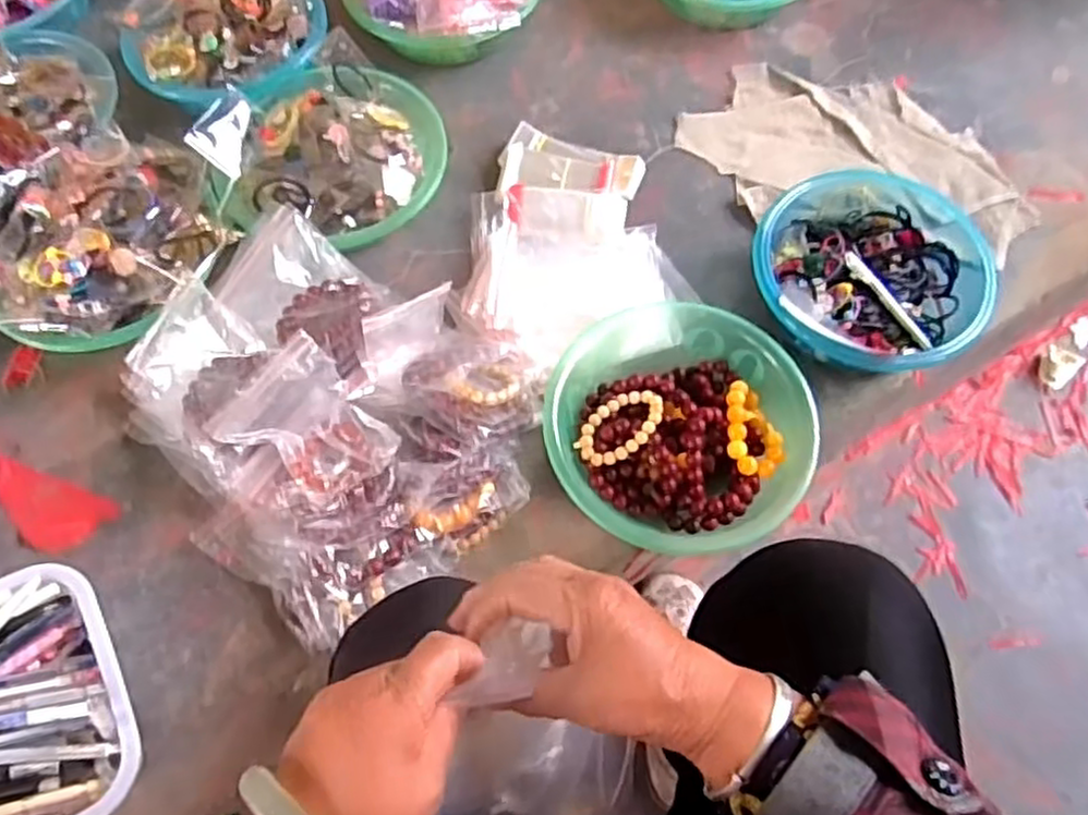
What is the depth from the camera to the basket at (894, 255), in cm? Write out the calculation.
Edge pixels: (751, 272), (999, 272)
Real span across the line of sight ≈ 25.4 cm
Apparent span = 999 - 751 = 248 px
Focal length ≈ 780 px
Distance from the camera = focal length * real span / apparent span = 780 * 25.4 / 248 = 79.9 cm
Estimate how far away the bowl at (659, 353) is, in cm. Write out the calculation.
Edge pixels: (541, 429), (820, 429)
Real span across the line of sight ≈ 26.3 cm
Apparent span = 820 - 541 = 279 px
Distance from the camera = focal length * real span / apparent span = 780 * 26.3 / 279 = 73.5 cm
